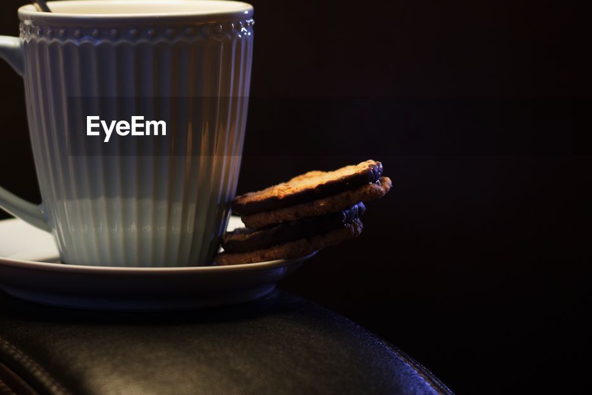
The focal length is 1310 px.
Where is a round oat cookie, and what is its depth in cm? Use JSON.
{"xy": [307, 187], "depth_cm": 49.4}
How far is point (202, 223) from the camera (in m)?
0.526
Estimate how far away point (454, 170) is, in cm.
60.3
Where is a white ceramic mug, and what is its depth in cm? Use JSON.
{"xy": [118, 86], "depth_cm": 49.4}
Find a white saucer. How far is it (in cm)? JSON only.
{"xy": [108, 284], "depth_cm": 48.9}
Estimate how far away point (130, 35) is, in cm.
49.0
